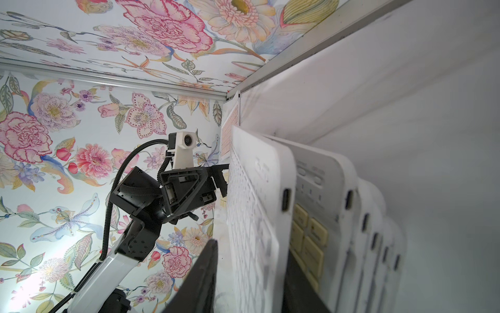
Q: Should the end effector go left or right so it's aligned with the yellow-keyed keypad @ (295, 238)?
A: right
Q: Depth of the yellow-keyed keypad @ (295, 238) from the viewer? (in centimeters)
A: 10.4
